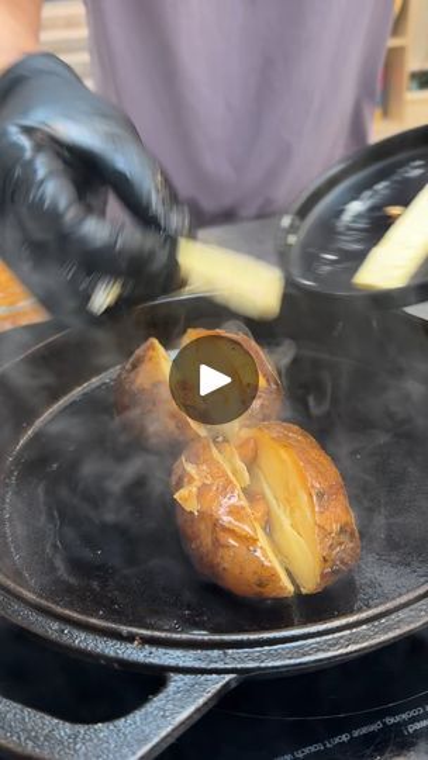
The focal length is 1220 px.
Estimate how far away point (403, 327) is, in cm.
72.9
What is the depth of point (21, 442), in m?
0.716
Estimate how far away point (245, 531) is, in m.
0.563
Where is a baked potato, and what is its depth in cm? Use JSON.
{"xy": [265, 513], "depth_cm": 58.8}
